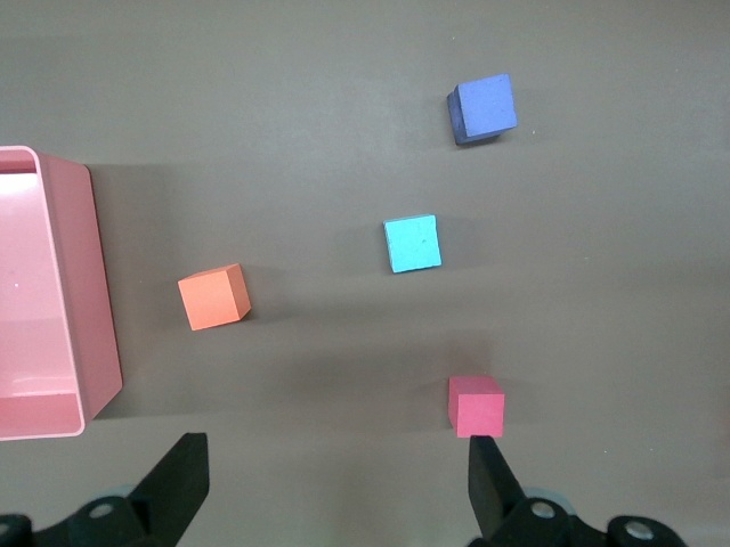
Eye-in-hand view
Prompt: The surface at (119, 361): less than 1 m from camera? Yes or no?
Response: Yes

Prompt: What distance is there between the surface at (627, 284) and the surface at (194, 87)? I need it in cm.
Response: 61.5 cm

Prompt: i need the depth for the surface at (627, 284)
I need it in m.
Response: 0.591 m

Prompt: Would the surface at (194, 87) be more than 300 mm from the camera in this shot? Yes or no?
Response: Yes

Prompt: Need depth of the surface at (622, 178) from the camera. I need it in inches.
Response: 22.3 in

